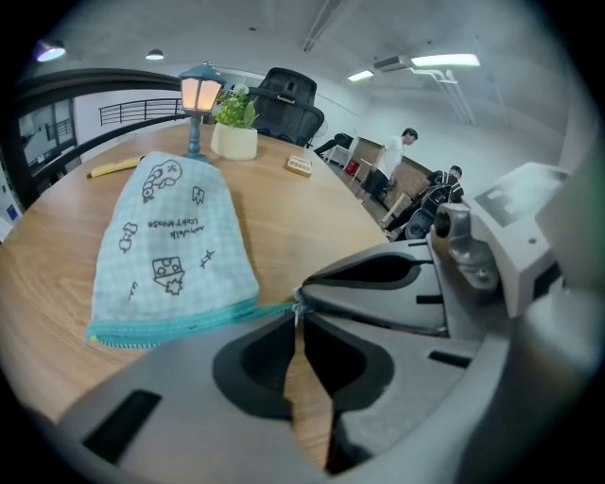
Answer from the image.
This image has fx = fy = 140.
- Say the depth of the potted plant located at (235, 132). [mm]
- 252 millimeters.
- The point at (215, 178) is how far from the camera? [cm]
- Roughly 13.1 centimeters from the viewpoint.
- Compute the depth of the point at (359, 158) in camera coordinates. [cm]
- Approximately 436.9 centimeters.
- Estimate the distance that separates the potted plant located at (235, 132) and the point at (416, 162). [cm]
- Around 410.5 centimeters, point to point.
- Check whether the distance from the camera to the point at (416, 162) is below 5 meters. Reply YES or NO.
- YES.
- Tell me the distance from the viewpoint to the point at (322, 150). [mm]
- Close to 2105 millimeters.
